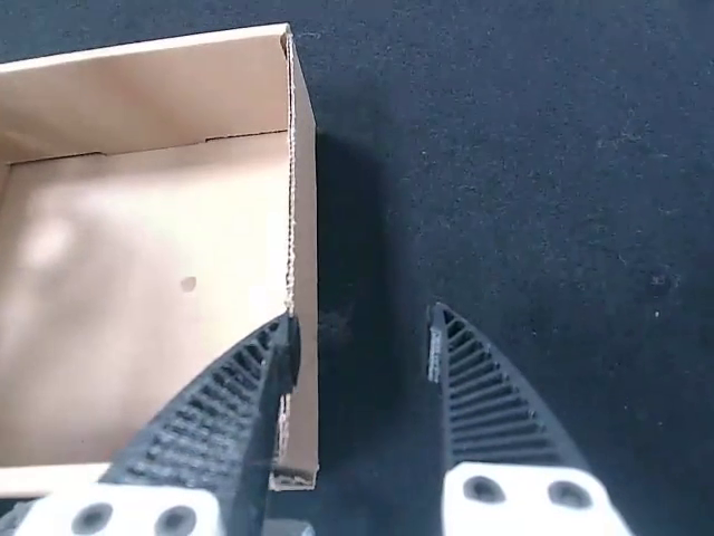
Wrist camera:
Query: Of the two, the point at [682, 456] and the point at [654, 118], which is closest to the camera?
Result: The point at [682, 456]
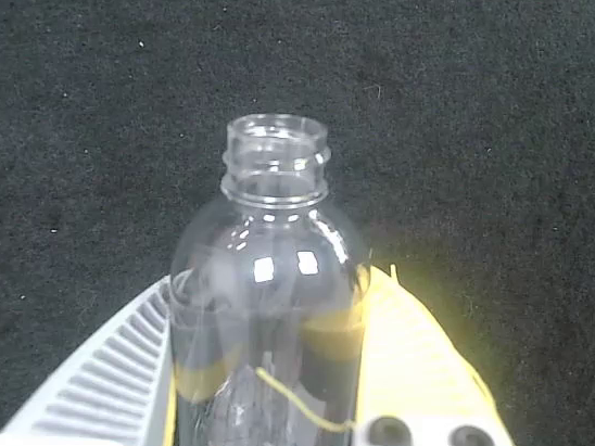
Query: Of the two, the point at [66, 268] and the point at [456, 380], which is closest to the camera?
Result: The point at [456, 380]
